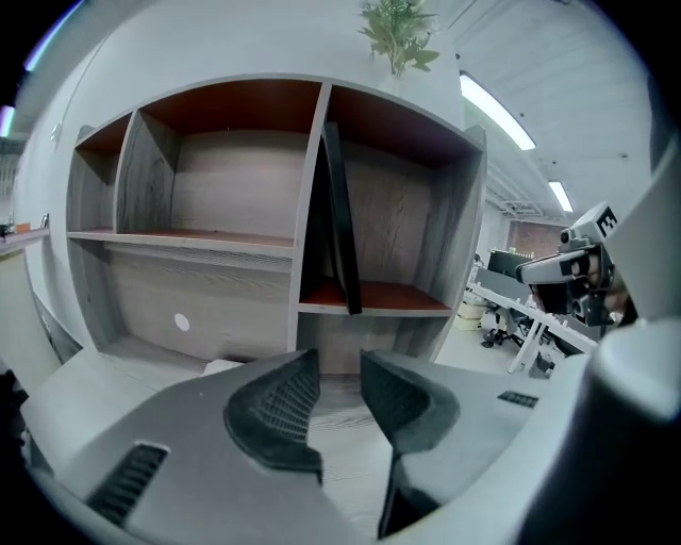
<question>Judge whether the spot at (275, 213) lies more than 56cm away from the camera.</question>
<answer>no</answer>
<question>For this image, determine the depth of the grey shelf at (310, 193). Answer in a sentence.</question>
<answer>The distance between the lens and the grey shelf at (310, 193) is 16.1cm.</answer>
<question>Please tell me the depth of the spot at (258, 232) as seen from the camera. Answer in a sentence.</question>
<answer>The distance between the camera and the spot at (258, 232) comes out to 28.4cm.</answer>
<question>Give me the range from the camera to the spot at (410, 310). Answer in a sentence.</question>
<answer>The distance between the lens and the spot at (410, 310) is 22.0cm.</answer>
